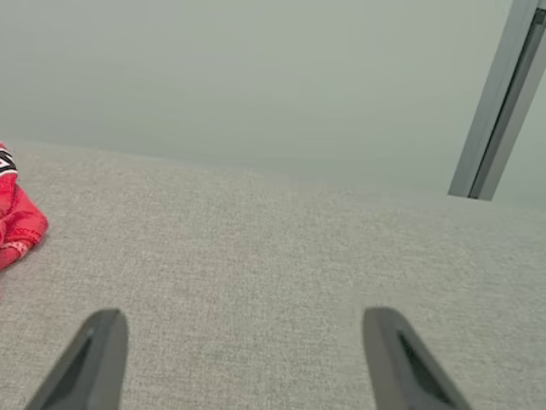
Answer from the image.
Prompt: In terms of distance from the camera, does the spot at 131,404 exceed the spot at 350,318? (yes/no)
Response: No

Prompt: Depth reading at the spot at 342,368? Reply in plain English.
Response: The camera is 264 millimetres from the spot at 342,368.

Prompt: Estimate how far from the lens the spot at 1,0 is. Reply in plain English.
Response: 716 millimetres.

Prompt: Give me the depth of the spot at 249,299. Reply in plain English.
Response: It's roughly 301 millimetres from the lens.

Prompt: Which one's further back, the spot at 533,341 or the spot at 488,86? Reply in plain English.
Response: That's the spot at 488,86.

Prompt: Between the spot at 1,0 and the spot at 533,341, what's the distance? Reply in plain English.
Response: 683 millimetres or so.

Prompt: What distance separates the spot at 131,404 from the spot at 249,299? Reply in plain English.
Response: Estimated: 91 millimetres.

